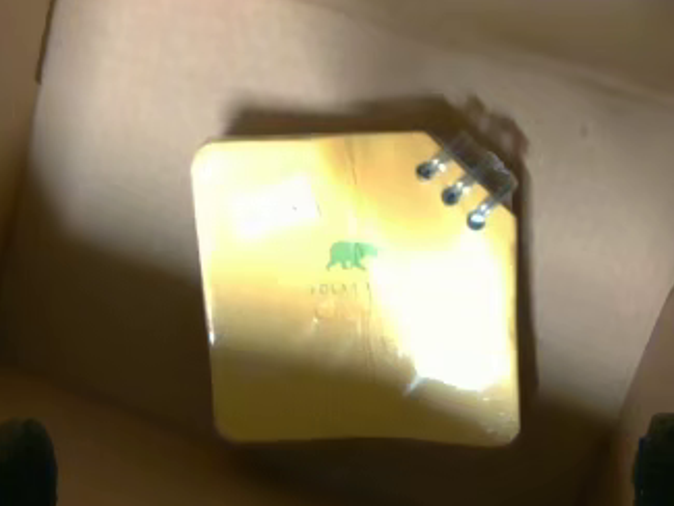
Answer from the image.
Is it point (57, 322) or point (567, 198) that's farther from the camera?
a: point (57, 322)
b: point (567, 198)
a

Is it point (15, 459) or point (291, 218) that's farther from the camera?
a: point (15, 459)
b: point (291, 218)
b

Is it point (351, 5) or point (229, 390) that's farther from the camera?
a: point (229, 390)
b: point (351, 5)
a

How far do you reckon point (229, 390) is from point (567, 198)?
a: 10.2 cm
b: 18.3 cm
a

Point (536, 287) is how far from the camera?
a: 10.7 cm
b: 17.8 cm
b

Estimate, in the real 3D scene, the distance from point (536, 287) to point (15, 459).
a: 63.5 cm
b: 22.3 cm
c: 37.6 cm
d: 13.2 cm
d

Estimate how far point (291, 218) lies from point (351, 5) in the physical scene.
a: 5.4 cm
b: 3.3 cm
a

